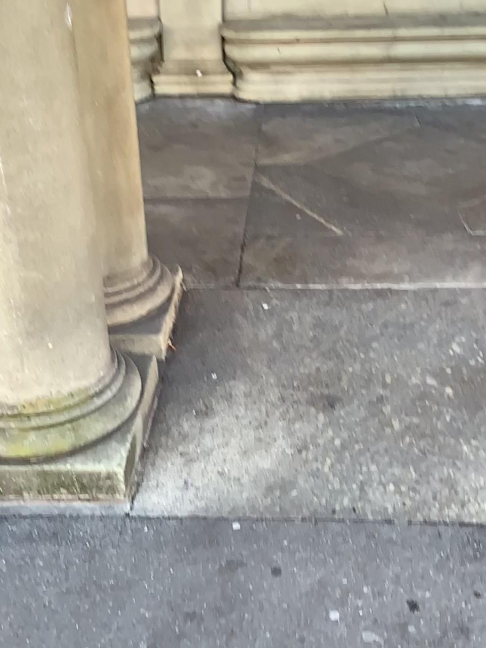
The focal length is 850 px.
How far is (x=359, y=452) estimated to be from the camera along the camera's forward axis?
240 centimetres

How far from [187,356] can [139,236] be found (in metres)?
0.44

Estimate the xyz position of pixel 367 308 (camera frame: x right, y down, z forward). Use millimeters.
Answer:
(461, -57, 3123)

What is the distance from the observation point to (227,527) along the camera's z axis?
2144 mm

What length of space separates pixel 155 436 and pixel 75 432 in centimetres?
31

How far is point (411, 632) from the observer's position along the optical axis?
186 cm

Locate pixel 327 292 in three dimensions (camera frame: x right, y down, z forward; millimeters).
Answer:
(325, -121, 3241)

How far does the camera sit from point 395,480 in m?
2.28

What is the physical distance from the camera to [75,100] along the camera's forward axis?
2.00m

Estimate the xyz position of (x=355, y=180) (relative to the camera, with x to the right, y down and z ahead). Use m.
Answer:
(0.59, -0.75, 4.39)

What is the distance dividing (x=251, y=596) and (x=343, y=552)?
26 cm

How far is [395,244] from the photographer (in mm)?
3614

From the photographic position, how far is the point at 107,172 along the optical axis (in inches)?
93.9

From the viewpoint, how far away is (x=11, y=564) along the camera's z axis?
6.78ft

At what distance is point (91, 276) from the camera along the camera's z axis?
7.17 ft
